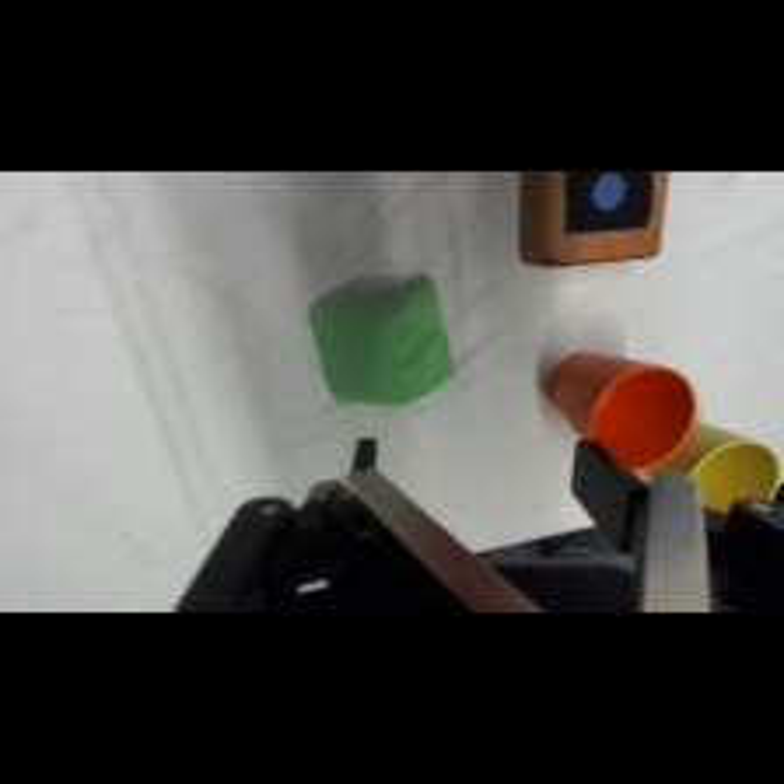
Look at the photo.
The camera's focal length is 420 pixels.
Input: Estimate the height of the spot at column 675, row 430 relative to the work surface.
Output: 6.7 cm
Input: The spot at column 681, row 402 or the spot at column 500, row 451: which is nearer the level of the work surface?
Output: The spot at column 500, row 451
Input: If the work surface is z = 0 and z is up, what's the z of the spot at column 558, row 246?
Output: 3.9 cm
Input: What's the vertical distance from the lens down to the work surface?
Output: 32.9 cm
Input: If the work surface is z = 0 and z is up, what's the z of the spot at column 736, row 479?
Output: 3.7 cm
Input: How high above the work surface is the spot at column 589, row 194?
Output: 3.8 cm
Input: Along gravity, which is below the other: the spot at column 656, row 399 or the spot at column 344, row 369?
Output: The spot at column 344, row 369
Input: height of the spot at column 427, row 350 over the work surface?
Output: 3.3 cm
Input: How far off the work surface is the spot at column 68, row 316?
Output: 0.0 cm
